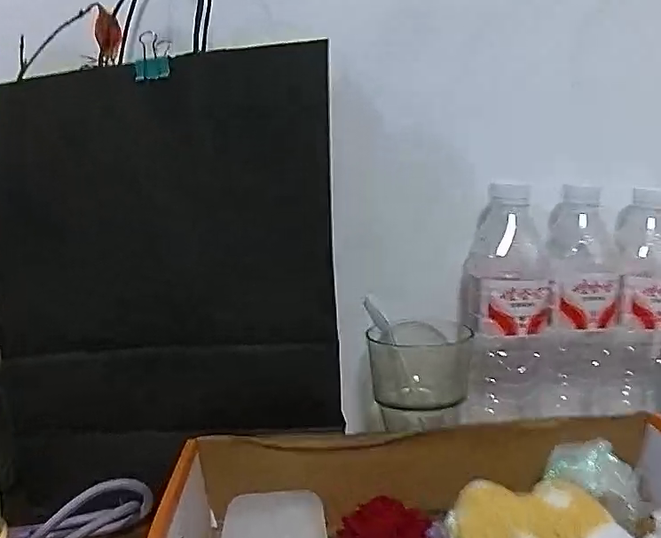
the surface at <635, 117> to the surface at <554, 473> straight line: 13 inches.
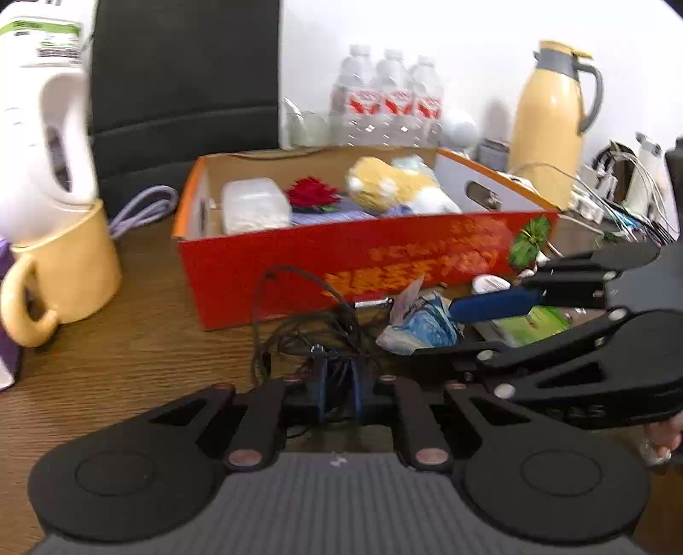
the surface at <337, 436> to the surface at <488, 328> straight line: 5 inches.
